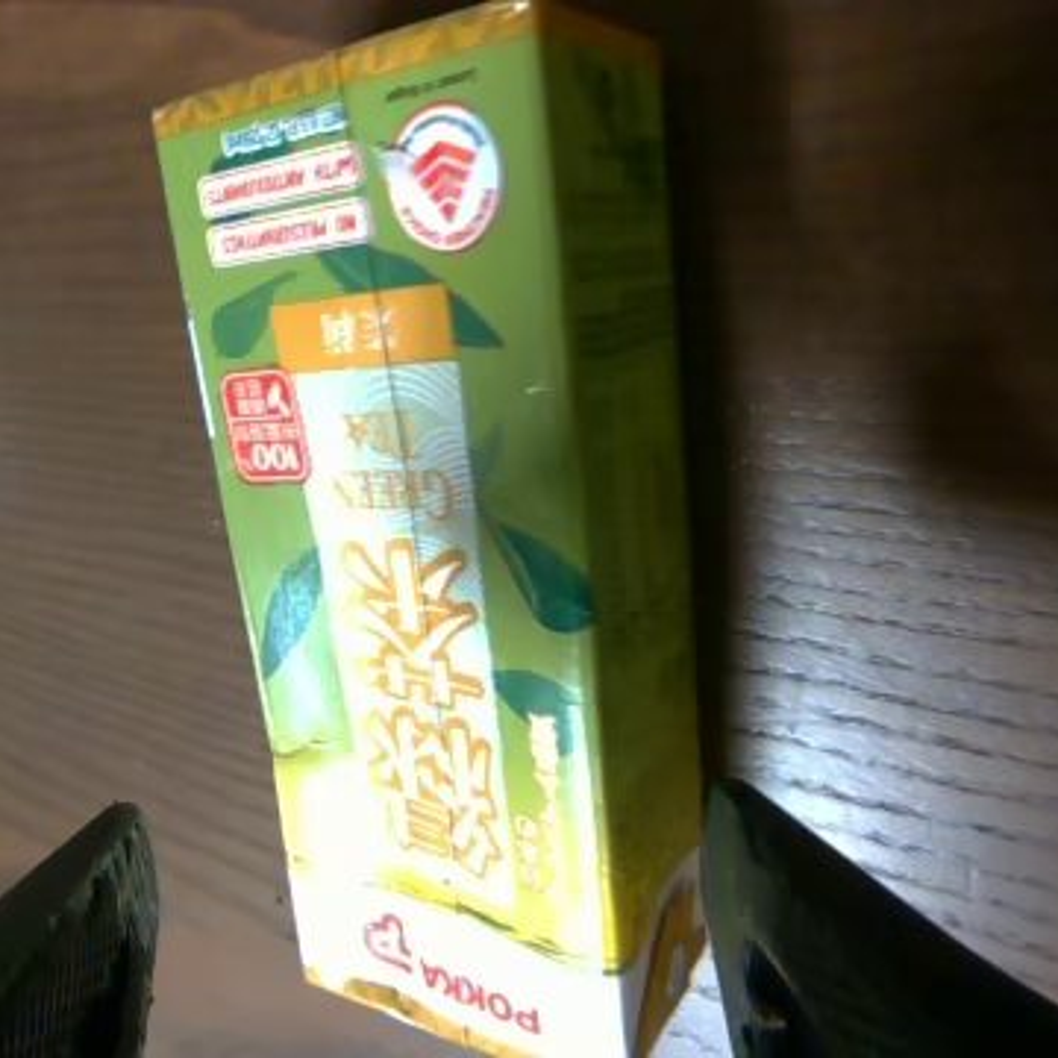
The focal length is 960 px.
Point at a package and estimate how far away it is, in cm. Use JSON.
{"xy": [418, 204], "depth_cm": 10.4}
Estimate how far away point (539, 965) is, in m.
0.12
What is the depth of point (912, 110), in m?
0.11
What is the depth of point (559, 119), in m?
0.10
